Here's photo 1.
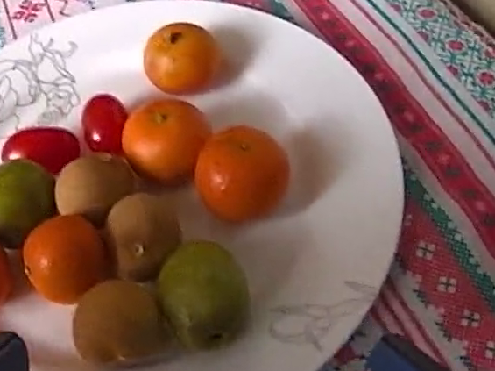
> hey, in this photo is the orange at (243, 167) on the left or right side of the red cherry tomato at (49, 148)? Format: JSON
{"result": "right"}
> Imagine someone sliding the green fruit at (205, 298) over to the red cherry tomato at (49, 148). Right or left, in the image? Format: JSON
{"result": "left"}
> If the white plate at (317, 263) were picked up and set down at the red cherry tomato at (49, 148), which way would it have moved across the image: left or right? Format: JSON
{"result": "left"}
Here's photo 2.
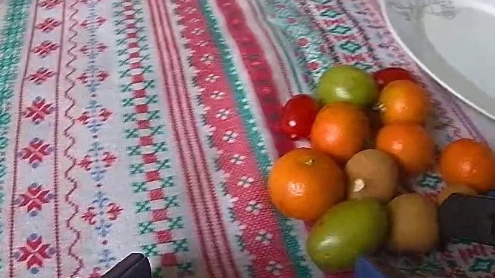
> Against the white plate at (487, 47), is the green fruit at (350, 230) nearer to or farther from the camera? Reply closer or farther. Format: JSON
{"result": "closer"}
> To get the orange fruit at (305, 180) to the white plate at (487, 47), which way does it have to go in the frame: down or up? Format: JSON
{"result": "up"}
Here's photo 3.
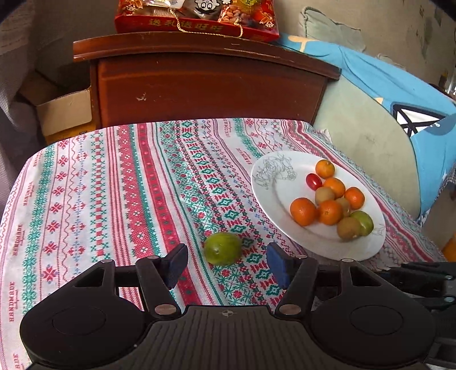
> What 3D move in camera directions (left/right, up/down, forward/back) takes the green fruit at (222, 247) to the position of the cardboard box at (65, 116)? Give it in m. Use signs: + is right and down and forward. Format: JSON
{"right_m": -0.317, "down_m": -0.200, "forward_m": 0.134}
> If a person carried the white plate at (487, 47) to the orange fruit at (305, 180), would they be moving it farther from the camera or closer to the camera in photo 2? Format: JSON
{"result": "closer"}
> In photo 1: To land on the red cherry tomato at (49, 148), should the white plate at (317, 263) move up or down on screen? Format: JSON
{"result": "up"}
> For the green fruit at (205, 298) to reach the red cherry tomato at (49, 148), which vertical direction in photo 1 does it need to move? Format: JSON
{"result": "up"}
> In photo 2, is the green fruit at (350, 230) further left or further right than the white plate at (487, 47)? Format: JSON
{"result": "left"}
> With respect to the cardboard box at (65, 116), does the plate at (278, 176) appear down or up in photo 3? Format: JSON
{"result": "down"}
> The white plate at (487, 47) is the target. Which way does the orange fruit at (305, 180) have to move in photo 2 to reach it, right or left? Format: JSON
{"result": "right"}
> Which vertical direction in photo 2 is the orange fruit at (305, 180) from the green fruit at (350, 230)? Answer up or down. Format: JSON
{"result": "up"}
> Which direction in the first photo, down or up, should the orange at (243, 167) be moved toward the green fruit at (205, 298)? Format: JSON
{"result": "down"}
